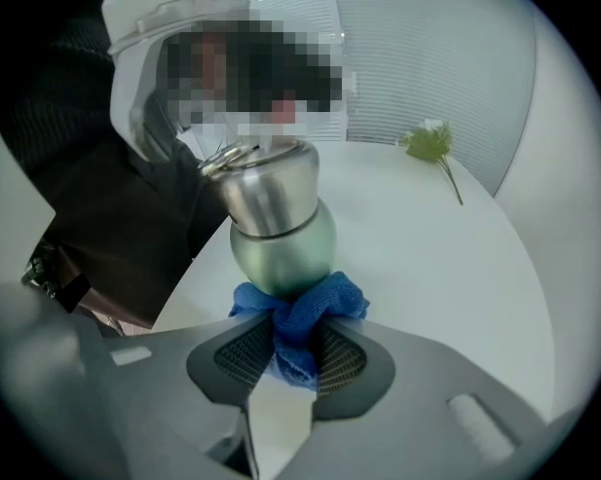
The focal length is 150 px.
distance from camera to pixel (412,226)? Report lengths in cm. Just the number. 19.7
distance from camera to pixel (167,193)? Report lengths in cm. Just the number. 18.6
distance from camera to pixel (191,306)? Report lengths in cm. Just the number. 16.3
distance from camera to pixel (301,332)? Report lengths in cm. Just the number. 8.3
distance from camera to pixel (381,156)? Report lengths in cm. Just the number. 36.4
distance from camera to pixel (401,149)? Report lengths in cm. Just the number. 38.9
